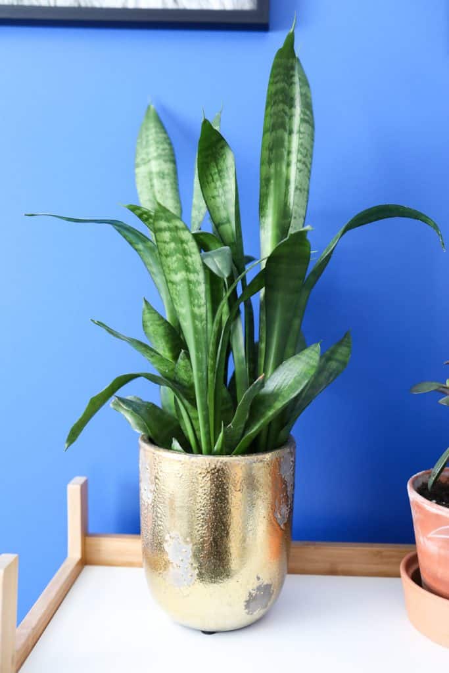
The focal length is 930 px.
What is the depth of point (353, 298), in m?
1.165
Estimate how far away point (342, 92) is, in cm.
114.5
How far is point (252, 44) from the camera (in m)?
1.144
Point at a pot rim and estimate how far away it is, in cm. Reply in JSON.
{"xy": [242, 457], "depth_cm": 91.5}
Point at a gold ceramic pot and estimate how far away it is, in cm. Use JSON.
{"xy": [216, 533], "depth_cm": 90.8}
